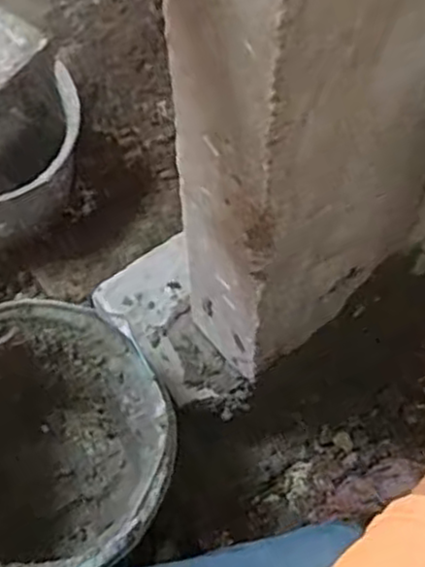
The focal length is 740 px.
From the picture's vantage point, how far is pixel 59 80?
90.8cm

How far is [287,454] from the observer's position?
2.628 ft

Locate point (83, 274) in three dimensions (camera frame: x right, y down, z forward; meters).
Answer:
(-0.157, -0.007, 0.923)

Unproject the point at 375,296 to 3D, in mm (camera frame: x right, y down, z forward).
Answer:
(186, 18, 837)

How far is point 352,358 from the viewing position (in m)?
0.832

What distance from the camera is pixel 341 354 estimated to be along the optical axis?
0.835m

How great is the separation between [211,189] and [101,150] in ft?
1.832

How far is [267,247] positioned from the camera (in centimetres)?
53.2

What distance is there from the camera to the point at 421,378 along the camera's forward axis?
2.667 ft

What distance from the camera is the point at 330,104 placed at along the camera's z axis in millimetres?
444

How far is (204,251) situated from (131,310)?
0.720ft

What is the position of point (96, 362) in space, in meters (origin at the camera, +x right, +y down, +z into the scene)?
(-0.115, 0.081, 0.732)

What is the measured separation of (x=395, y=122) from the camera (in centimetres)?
53.2

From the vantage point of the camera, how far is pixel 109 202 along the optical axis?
102.5 centimetres
